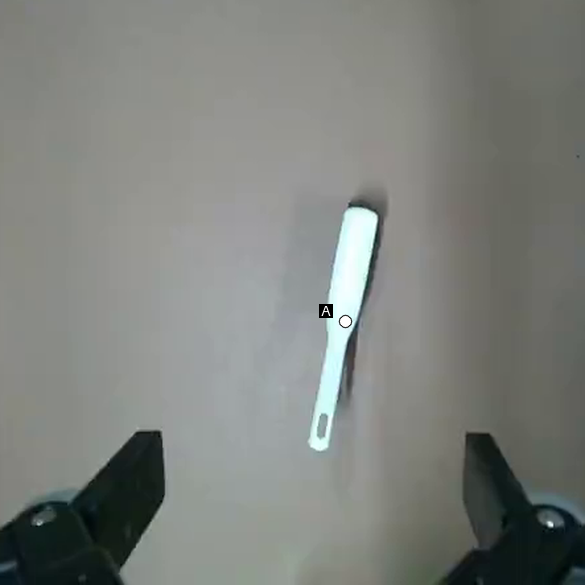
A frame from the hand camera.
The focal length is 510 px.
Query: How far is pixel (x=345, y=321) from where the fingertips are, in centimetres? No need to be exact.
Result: 44 cm
